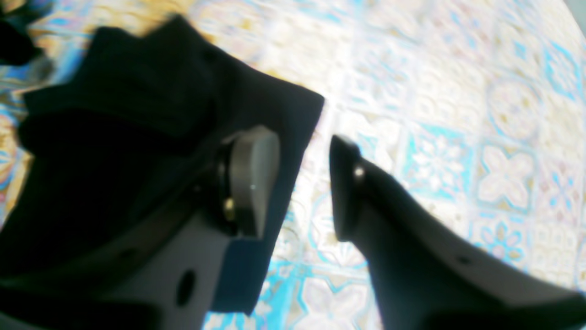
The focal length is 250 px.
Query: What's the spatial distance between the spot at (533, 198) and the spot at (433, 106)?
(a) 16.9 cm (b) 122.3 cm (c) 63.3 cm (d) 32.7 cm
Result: a
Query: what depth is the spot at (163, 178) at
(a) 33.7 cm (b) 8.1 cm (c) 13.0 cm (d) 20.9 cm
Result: d
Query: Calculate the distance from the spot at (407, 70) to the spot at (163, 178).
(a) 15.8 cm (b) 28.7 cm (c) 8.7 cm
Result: b
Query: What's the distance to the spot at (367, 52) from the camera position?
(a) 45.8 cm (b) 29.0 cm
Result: b
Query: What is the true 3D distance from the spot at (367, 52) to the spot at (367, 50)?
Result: 0.3 cm
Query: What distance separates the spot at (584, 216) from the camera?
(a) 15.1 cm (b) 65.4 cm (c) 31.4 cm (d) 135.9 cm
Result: c
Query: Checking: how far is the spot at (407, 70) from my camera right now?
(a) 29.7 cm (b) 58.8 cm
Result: a
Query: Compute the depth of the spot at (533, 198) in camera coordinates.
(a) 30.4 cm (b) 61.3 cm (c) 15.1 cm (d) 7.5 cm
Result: a
